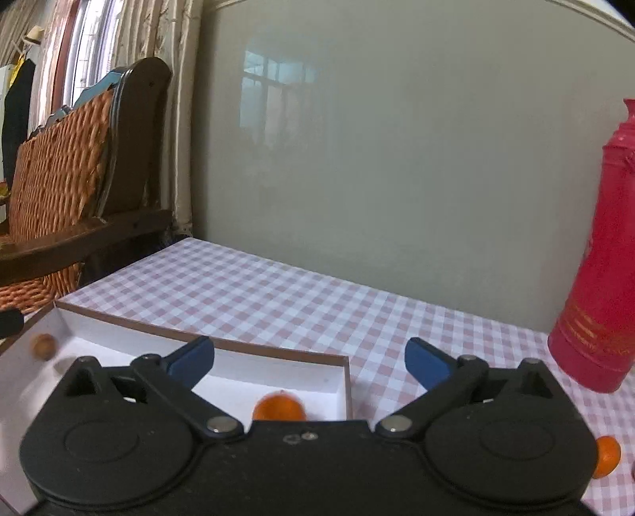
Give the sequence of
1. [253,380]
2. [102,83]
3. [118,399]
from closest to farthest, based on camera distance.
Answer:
[118,399]
[253,380]
[102,83]

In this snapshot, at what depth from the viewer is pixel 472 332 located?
341 mm

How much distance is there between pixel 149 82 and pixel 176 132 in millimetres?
130

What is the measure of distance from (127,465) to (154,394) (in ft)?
0.103

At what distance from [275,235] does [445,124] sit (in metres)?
0.353

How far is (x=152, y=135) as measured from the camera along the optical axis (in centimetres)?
50.2

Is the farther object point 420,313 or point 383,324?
point 420,313

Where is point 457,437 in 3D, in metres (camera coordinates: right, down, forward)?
(0.030, 0.035, 0.048)

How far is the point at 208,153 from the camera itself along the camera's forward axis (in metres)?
0.560

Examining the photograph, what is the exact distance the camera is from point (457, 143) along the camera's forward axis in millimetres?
356

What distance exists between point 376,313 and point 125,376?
0.338 m

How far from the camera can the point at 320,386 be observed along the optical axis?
0.235 m

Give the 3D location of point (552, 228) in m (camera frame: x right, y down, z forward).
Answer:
(0.352, -0.060, 0.320)

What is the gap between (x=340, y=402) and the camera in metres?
0.208

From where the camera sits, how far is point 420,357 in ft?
0.370

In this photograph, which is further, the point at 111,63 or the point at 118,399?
the point at 111,63

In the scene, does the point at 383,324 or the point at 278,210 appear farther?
the point at 278,210

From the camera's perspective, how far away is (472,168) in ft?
1.170

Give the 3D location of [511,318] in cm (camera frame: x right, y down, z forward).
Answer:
(32.3, 8.0, 39.0)

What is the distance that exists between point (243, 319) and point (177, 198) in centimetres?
36.4

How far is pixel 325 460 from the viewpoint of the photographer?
0.047m

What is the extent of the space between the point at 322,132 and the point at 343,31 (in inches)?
7.31

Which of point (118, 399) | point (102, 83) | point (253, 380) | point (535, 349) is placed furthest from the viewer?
point (102, 83)
